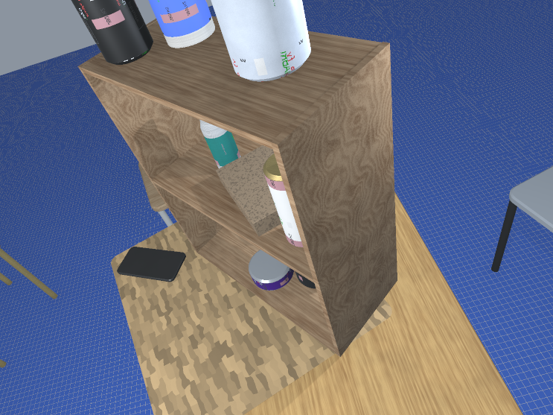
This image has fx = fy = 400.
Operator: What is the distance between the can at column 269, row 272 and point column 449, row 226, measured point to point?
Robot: Approximately 139.0 centimetres.
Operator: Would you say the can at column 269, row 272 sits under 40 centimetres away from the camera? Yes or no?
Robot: No.
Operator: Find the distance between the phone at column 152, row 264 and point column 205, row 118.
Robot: Approximately 56.8 centimetres.
